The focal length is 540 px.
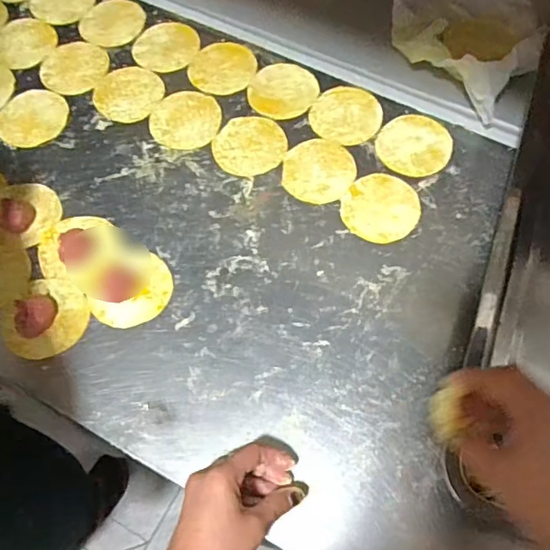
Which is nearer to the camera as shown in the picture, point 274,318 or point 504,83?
point 274,318

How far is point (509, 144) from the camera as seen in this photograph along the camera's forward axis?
0.609 m

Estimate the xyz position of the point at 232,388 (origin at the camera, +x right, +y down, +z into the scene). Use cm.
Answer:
(-3.9, 10.5, 50.3)

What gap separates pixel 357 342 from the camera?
1.707 feet

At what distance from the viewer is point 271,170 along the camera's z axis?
1.984 ft

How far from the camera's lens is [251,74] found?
26.10 inches

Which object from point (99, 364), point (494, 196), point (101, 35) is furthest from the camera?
point (101, 35)

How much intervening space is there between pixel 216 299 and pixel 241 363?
2.78 inches

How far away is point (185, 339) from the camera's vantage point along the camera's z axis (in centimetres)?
52.3

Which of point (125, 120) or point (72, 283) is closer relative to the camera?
point (72, 283)

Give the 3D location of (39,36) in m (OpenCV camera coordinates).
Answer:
(-0.301, -0.304, 0.692)

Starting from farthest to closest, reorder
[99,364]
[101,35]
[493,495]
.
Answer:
[101,35] → [99,364] → [493,495]

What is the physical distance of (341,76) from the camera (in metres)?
0.666

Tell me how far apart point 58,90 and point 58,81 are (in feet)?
0.060

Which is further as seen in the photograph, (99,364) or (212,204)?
(212,204)

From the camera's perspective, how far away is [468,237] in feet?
1.860

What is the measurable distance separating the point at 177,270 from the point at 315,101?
267 millimetres

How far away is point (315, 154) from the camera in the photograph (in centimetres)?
61.5

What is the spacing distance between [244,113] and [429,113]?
217 millimetres

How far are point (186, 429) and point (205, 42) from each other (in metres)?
0.477

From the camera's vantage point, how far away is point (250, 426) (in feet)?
1.597

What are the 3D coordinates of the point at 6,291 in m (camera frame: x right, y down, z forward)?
(-0.267, 0.017, 0.541)

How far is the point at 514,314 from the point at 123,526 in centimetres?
102.8
